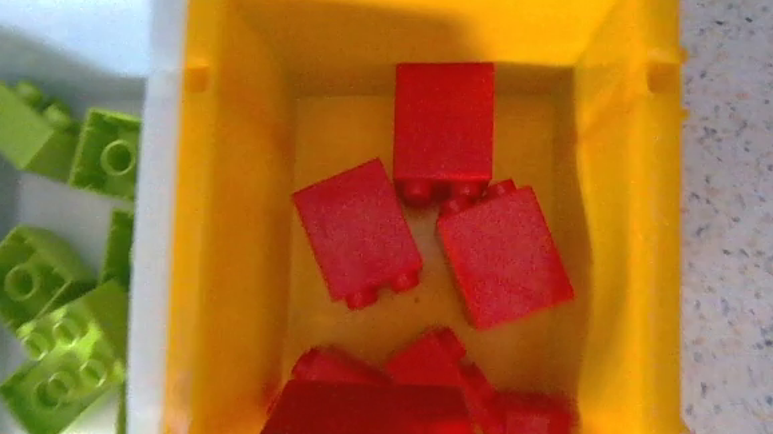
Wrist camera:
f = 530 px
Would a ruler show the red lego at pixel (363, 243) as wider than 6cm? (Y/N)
N

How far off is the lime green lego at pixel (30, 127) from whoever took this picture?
~18.8cm

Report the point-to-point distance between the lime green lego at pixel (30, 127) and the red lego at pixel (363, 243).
~12.9cm

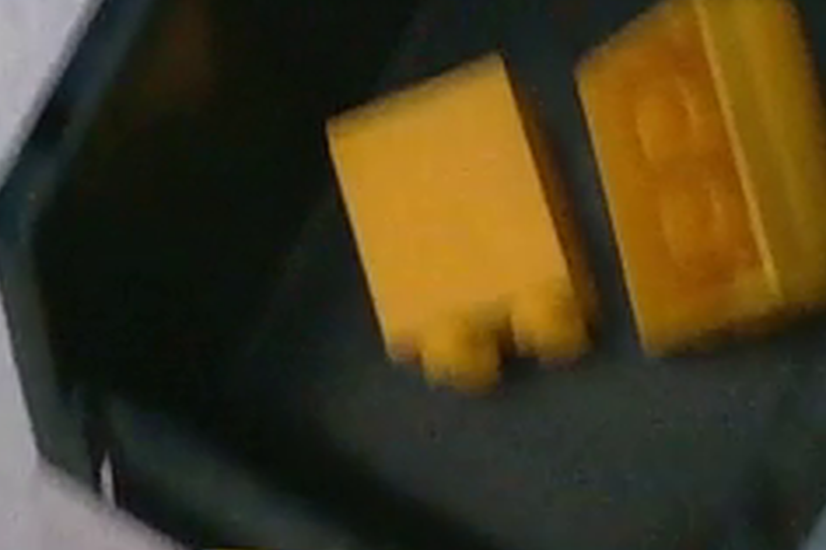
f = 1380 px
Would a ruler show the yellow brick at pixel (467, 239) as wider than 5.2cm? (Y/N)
N

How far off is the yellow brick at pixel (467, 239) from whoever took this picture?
~21.9cm

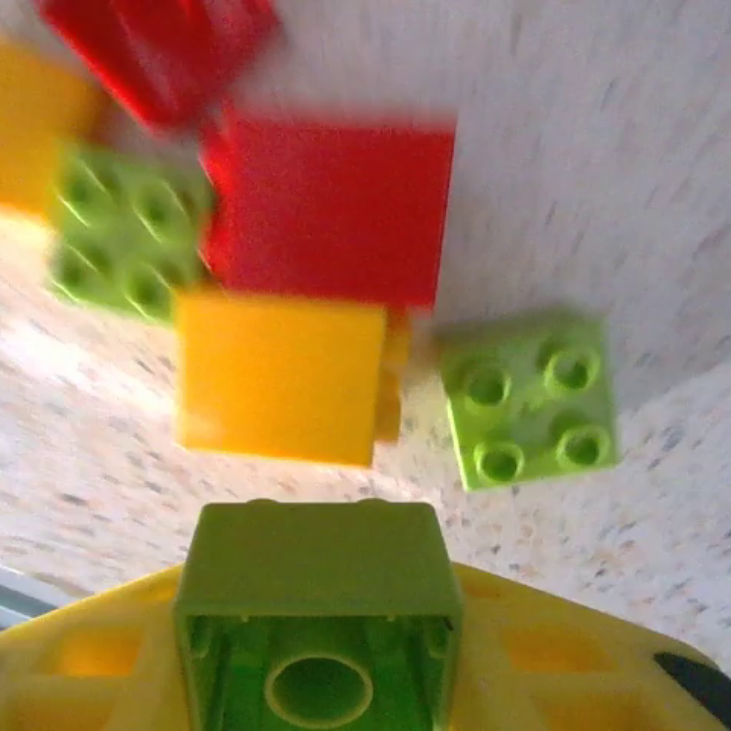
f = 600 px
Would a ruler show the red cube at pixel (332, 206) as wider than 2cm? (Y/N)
Y

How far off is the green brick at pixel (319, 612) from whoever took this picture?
~6.7cm

